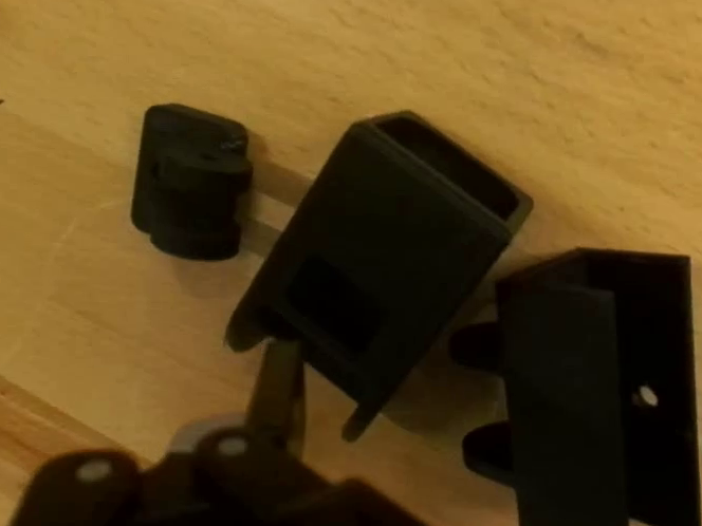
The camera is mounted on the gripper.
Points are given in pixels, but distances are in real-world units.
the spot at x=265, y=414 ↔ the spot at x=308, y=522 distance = 4 centimetres.
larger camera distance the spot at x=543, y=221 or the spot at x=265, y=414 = The spot at x=543, y=221.
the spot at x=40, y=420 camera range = 29 centimetres.
